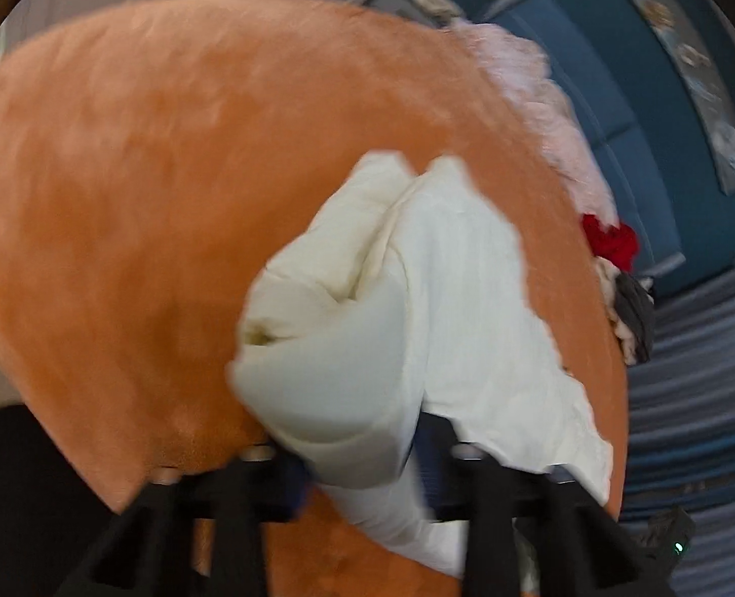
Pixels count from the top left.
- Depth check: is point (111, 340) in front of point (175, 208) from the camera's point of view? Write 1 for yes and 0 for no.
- 1
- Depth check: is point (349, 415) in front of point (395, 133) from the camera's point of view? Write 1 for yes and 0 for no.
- 1
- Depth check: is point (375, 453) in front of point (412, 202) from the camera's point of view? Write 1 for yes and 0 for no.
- 1
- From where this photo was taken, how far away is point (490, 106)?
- It's 69.4 cm away.
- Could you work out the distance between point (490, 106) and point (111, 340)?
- roughly 92.0 cm
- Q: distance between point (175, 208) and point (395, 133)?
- I'd say 24.3 cm.
